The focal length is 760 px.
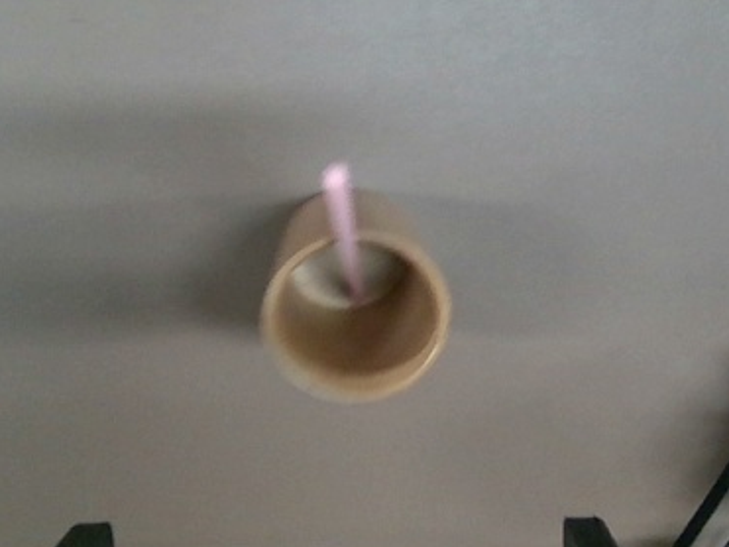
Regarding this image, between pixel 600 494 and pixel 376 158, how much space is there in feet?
0.895

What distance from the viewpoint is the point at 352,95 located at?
1.425ft

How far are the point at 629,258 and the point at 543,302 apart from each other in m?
0.060

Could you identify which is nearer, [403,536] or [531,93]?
[531,93]

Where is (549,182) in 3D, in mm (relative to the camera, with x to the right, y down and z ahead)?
(111, -55, 452)

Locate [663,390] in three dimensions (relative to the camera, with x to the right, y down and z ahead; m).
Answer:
(0.196, 0.076, 0.491)

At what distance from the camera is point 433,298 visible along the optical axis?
35.0 centimetres

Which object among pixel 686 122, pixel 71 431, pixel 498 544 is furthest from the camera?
pixel 498 544

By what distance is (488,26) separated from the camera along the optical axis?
1.399 feet

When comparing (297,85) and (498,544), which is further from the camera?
(498,544)

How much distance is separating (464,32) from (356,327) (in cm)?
17.8

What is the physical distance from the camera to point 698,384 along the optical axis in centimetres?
49.1

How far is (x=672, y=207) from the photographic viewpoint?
0.459 metres

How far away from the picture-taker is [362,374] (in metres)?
0.366

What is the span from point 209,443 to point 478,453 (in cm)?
17.3

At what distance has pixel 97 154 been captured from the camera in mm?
438

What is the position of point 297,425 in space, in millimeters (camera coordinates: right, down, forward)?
(-42, 96, 488)

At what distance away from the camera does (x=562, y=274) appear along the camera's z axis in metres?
0.468

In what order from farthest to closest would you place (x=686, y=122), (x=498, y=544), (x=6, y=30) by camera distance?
(x=498, y=544) > (x=686, y=122) > (x=6, y=30)

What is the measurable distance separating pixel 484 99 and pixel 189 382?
24.8cm

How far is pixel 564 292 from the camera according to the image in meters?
0.471

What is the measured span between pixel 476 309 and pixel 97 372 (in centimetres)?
23.6

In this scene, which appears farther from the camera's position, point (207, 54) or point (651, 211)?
point (651, 211)
